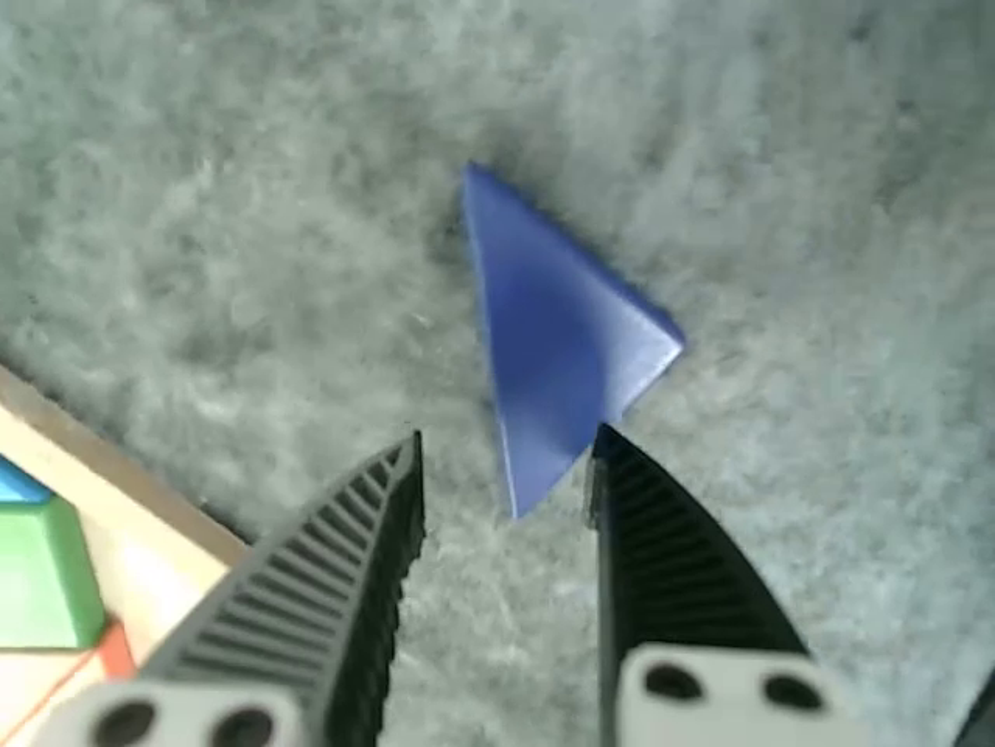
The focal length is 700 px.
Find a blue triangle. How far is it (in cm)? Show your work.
Position in the image: (552, 350)
Edges: (486, 341), (664, 312)
Span in pixels = sqrt((664 - 486)^2 + (341 - 312)^2) = 180 px
Real span ≈ 3.0 cm
Distance = focal length * real span / span in pixels = 700 * 3.0 / 180 = 11.7 cm
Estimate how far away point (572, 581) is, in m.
0.149
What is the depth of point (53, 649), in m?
0.149
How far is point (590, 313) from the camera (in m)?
0.117
